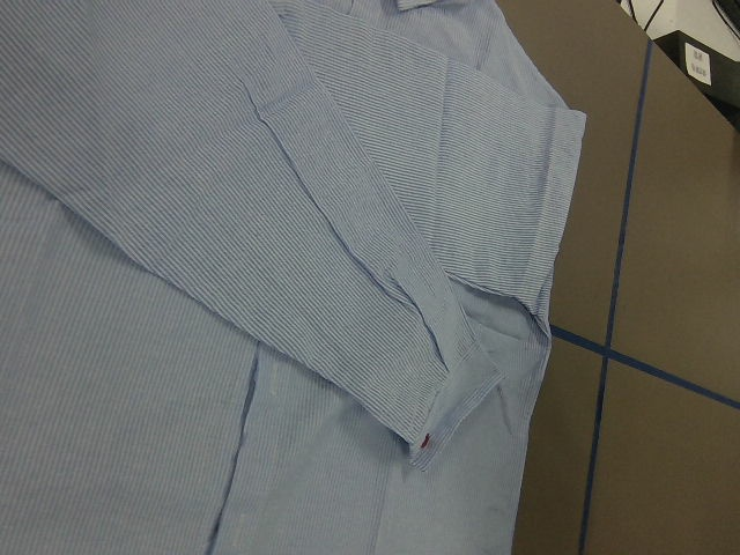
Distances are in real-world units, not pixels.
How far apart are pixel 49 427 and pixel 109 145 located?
0.156 m

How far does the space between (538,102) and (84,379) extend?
46.3 centimetres

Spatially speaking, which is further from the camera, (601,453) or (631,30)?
(631,30)

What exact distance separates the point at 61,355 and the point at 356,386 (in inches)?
7.28

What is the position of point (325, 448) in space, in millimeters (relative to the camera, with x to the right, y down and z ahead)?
(-32, 117, 377)

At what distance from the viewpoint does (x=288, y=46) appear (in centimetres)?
37.1

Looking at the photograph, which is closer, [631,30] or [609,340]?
[609,340]

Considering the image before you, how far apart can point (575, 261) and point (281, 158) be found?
34.2cm

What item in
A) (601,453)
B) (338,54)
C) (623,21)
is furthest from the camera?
(623,21)

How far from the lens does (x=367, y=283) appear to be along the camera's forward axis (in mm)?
398

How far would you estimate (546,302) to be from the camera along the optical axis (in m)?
0.511

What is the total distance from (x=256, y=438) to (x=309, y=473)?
4.9cm

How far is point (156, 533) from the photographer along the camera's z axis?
31.1cm

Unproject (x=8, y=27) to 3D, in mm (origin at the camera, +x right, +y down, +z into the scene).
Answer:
(-186, -131, 275)

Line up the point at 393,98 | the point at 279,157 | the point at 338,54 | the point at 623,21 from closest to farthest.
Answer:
the point at 279,157, the point at 338,54, the point at 393,98, the point at 623,21

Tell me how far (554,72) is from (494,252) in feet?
0.725

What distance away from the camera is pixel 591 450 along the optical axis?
0.562m

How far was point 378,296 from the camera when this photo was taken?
402 millimetres

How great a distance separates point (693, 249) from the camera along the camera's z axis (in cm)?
71.3

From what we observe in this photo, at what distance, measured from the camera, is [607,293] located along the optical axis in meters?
0.592

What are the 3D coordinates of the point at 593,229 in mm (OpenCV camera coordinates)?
(242, -55, 582)

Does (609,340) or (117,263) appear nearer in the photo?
(117,263)

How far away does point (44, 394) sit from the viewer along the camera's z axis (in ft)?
0.931
